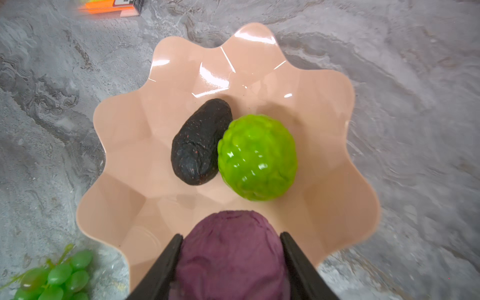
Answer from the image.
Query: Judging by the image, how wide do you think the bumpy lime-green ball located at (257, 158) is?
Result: Looks like 7 centimeters.
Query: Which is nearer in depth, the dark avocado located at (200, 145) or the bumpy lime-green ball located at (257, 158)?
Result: The bumpy lime-green ball is the nearer one.
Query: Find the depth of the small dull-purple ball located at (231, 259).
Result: The depth is 7 centimeters.
